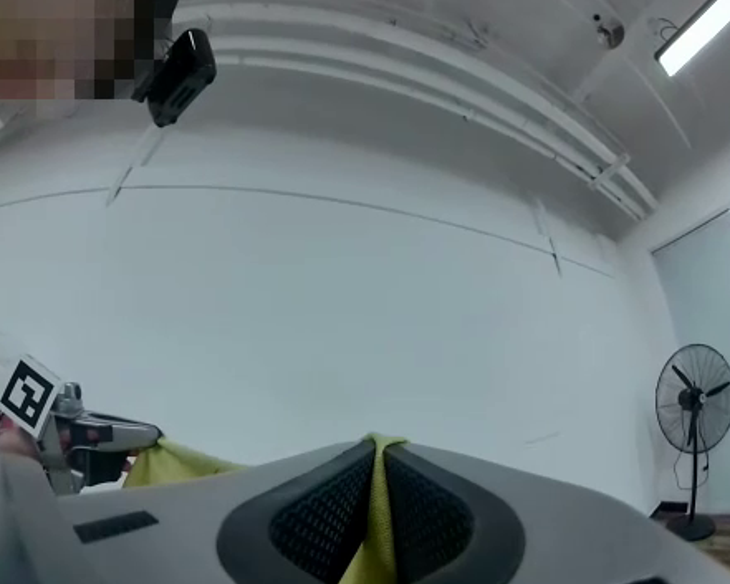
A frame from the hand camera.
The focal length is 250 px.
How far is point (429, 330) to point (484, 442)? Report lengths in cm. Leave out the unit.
50.2
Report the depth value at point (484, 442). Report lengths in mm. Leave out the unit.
799
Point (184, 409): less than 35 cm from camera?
No.
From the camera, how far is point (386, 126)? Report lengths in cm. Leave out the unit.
146.5
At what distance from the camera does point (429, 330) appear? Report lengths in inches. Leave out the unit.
37.1
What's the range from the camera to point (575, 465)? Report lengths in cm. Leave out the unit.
81.3
